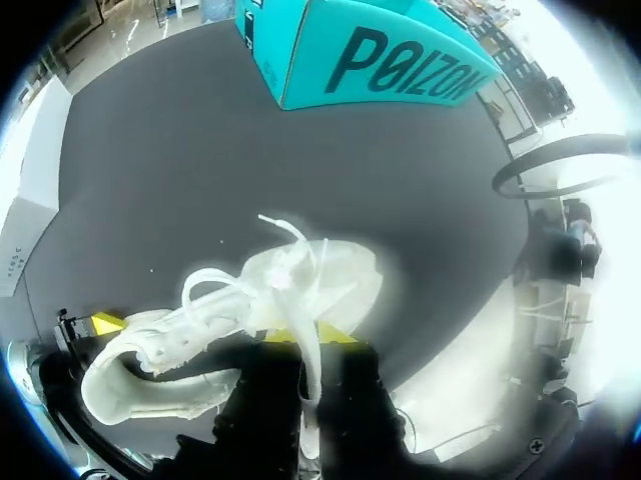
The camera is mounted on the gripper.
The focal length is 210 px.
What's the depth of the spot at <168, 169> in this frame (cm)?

18.1 centimetres

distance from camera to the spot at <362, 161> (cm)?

23.8 centimetres

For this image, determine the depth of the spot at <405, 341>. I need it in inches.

9.3 inches

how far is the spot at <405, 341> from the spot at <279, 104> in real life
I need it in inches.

13.2 inches

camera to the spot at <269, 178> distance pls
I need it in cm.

20.9 centimetres

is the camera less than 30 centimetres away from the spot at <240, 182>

yep

